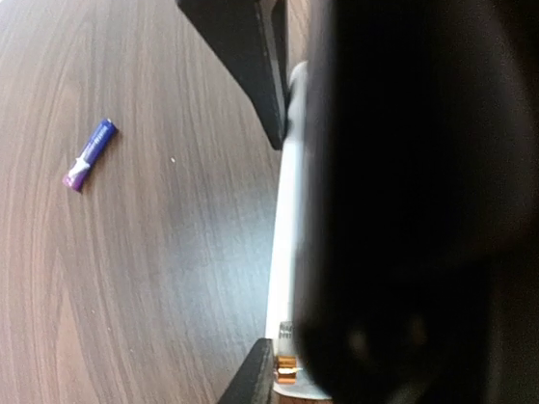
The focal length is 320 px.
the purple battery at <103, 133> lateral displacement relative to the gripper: Left 11 cm.
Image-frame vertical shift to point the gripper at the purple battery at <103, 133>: Up.
